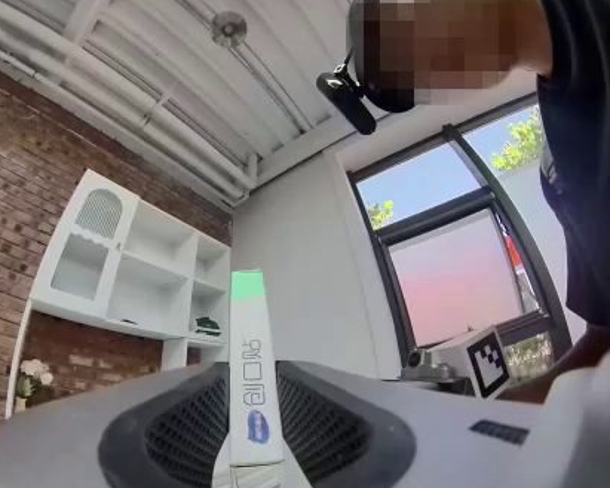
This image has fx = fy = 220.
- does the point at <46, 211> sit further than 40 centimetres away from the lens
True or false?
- True.
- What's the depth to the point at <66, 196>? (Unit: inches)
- Roughly 32.7 inches from the viewpoint.
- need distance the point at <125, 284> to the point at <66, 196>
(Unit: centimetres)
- Around 66.3 centimetres.
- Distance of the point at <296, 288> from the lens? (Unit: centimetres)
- It's 153.7 centimetres away.
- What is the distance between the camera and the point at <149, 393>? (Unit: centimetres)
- Around 5.5 centimetres.
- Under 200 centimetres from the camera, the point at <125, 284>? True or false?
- True.
